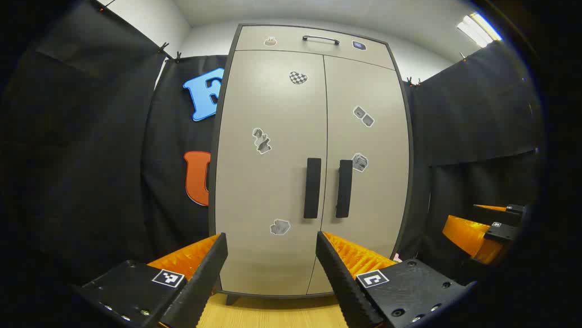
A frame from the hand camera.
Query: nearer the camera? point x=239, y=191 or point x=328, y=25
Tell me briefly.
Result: Point x=239, y=191 is nearer the lens.
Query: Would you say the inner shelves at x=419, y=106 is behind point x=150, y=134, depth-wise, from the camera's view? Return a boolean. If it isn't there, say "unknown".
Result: unknown
